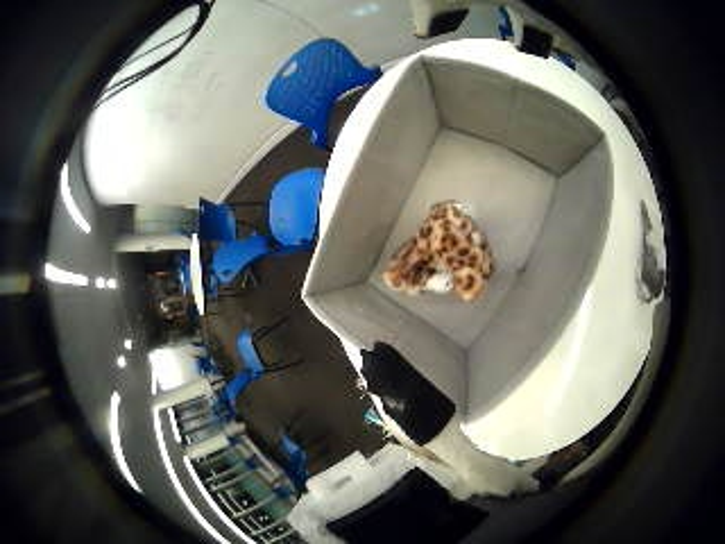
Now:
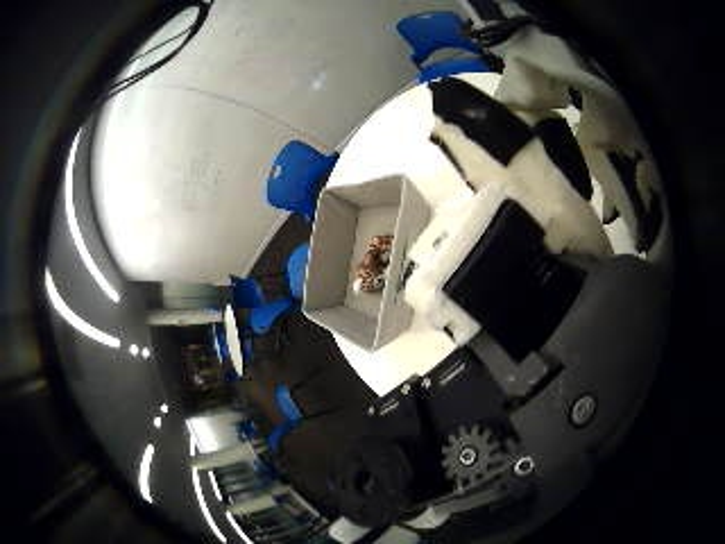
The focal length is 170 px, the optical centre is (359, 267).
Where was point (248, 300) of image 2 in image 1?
[217, 230]
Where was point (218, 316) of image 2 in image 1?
[187, 243]
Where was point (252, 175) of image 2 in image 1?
[253, 83]
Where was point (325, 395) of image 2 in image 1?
[289, 346]
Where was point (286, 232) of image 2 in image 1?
[278, 156]
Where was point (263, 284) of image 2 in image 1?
[238, 213]
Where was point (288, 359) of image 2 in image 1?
[255, 300]
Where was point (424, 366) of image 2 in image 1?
hidden
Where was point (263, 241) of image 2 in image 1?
[248, 163]
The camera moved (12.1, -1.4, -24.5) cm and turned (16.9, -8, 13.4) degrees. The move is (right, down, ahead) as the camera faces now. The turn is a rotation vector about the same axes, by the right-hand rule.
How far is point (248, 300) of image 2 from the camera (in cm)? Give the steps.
Match in image 1: (217, 230)
Lens distortion: too large to triangulate
Depth ≈ 158.8 cm
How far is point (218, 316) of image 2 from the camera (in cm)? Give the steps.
Match in image 1: (187, 243)
Lens distortion: too large to triangulate
Depth ≈ 389.6 cm
